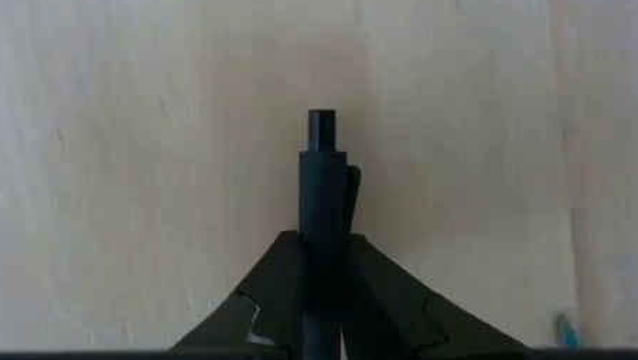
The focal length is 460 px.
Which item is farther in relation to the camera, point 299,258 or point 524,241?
point 524,241

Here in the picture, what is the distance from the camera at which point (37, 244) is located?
10.6 cm

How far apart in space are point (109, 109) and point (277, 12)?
45mm

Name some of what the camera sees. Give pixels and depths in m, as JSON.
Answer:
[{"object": "dark pen", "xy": [317, 199], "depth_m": 0.095}]

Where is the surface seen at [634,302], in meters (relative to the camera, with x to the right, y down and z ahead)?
(0.080, 0.031, 0.125)

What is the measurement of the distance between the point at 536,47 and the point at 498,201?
0.122 feet

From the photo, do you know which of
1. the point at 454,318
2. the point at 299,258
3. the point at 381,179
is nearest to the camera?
the point at 454,318

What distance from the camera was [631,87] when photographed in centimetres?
11.4

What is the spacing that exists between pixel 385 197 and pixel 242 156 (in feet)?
0.12

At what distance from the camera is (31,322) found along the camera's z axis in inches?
4.31

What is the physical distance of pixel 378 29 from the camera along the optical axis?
0.346 feet

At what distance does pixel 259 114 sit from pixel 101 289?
0.193ft

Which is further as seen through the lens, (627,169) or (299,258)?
(627,169)

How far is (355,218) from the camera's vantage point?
11.3cm

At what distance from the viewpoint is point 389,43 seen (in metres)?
0.11

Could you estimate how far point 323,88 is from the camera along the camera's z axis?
10.7cm

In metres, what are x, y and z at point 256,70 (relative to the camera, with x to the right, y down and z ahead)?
(-0.014, -0.025, 0.104)

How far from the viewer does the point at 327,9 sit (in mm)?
104
